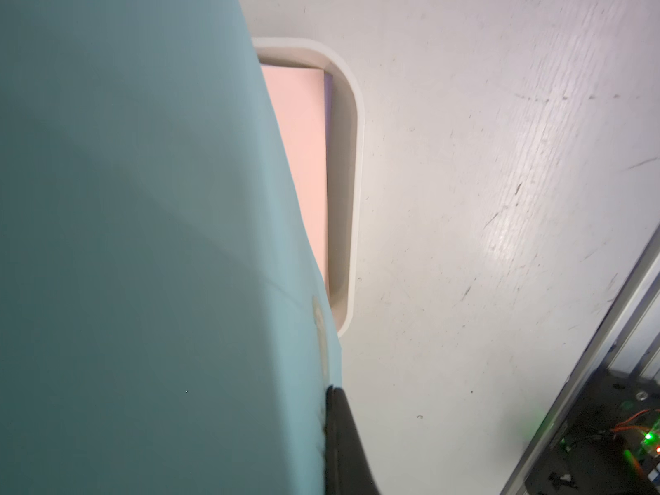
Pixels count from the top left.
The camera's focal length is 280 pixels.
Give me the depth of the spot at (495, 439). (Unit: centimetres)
35.3 cm
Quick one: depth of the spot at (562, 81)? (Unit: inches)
8.3 in
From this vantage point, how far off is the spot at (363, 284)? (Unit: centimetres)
31.2 cm
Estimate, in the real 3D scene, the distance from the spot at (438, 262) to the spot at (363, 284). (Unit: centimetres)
8.3 cm
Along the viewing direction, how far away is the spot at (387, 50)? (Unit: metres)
0.229 m
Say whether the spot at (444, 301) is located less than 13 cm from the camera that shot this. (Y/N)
N
